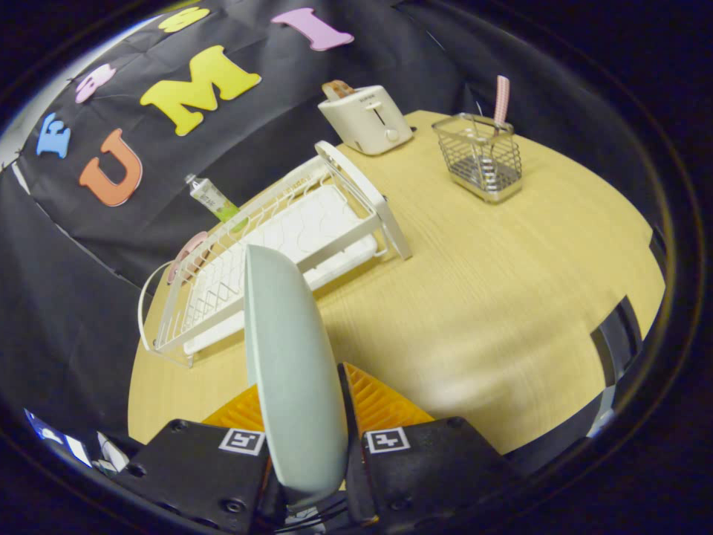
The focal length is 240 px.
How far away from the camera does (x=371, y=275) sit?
0.270 meters

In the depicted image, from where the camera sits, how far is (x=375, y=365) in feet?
0.612

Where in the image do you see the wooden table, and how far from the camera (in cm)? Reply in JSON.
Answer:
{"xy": [506, 297], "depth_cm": 17.6}

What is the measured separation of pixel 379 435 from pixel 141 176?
100.8 centimetres

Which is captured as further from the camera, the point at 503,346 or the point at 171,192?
the point at 171,192

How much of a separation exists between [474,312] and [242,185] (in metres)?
0.818

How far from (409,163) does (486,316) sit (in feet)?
1.240

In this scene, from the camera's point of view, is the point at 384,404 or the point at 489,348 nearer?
the point at 384,404

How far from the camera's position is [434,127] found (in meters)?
0.238

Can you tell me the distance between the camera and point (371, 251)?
10.61 inches

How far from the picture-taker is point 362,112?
15.03 inches

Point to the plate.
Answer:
(290, 371)

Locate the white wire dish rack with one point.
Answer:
[282,245]

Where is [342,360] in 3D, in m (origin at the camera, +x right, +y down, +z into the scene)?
(-0.010, 0.097, 0.204)

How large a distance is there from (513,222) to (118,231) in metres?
1.232

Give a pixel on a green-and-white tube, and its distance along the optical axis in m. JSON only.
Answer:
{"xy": [211, 198], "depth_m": 0.471}

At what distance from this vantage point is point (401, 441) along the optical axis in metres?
0.059

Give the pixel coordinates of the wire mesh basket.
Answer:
(482, 157)

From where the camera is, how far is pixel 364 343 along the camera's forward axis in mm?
208

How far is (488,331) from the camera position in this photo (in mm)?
164

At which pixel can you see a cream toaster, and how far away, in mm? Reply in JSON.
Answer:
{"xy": [366, 117], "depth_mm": 392}

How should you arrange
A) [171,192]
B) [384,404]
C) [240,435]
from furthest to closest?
[171,192] → [384,404] → [240,435]

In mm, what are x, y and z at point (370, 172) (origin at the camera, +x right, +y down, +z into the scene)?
(36, -233, 475)
